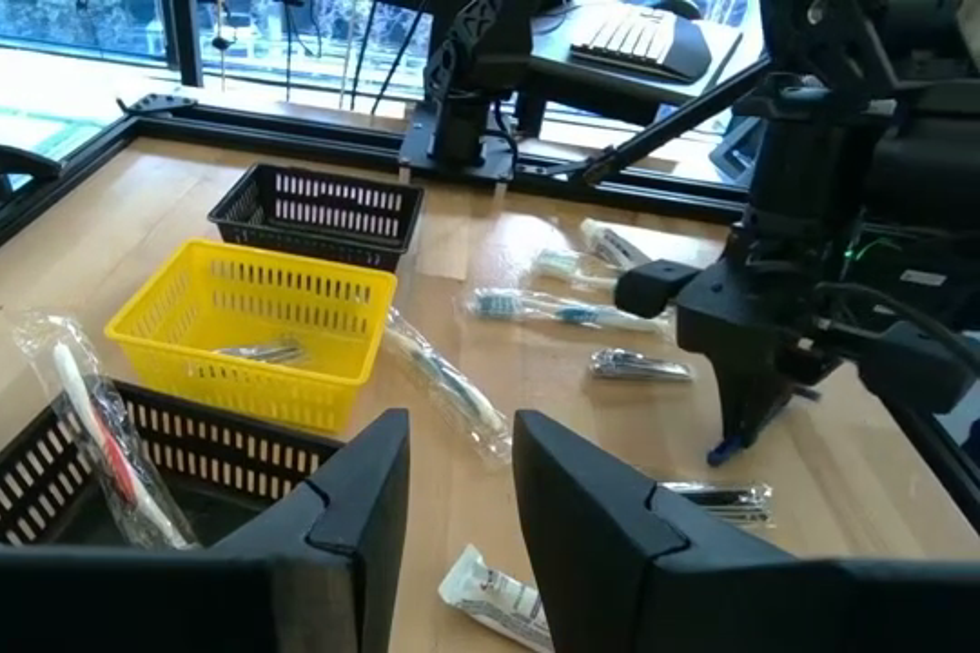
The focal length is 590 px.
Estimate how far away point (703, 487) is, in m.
0.350
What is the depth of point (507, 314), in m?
0.473
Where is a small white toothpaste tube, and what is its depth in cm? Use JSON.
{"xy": [481, 590], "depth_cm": 27.5}
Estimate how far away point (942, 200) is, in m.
0.256
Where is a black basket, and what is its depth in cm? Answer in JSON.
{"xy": [340, 218], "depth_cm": 53.3}
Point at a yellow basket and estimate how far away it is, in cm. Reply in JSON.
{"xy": [231, 296], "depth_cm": 42.5}
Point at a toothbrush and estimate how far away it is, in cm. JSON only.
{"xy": [135, 492], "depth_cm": 26.7}
